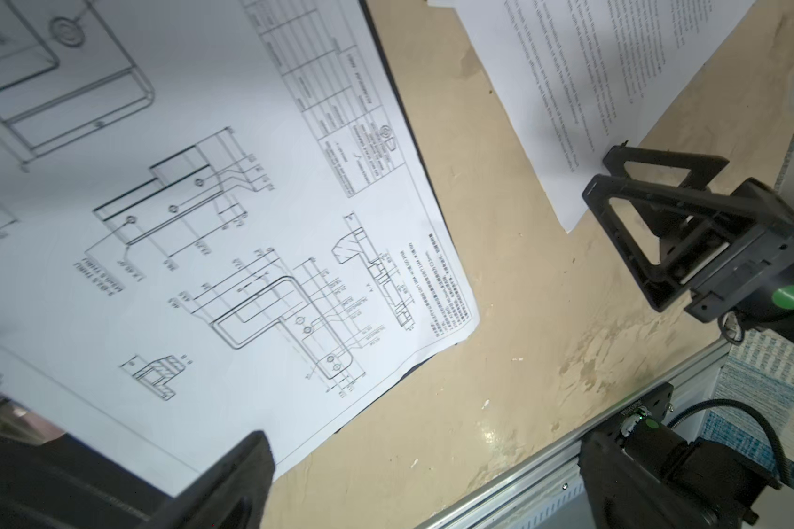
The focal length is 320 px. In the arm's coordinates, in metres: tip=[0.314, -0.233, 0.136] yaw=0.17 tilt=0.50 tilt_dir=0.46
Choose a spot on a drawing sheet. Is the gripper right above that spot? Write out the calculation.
Drawing sheet: at (236, 280)
Going straight down, the gripper lands at: (345, 305)
Gap right in the picture: about -0.053 m
Gap up in the picture: about 0.024 m
Picture right, in the arm's axes = (cos(yaw), sin(yaw)) = (cos(0.17), sin(0.17)) = (0.986, 0.169)
Picture up, in the arm's axes = (-sin(yaw), cos(yaw)) = (-0.169, 0.986)
Move = gap right * picture right + gap up * picture up = -0.053 * (0.986, 0.169) + 0.024 * (-0.169, 0.986) = (-0.056, 0.015) m
Goal = tip + move = (0.314, -0.233) + (-0.056, 0.015) = (0.258, -0.218) m
Distance to move = sqrt((-0.056)^2 + 0.015^2) = 0.058 m
Lined up (within 0.02 m)? 0.058 >= 0.02, so no
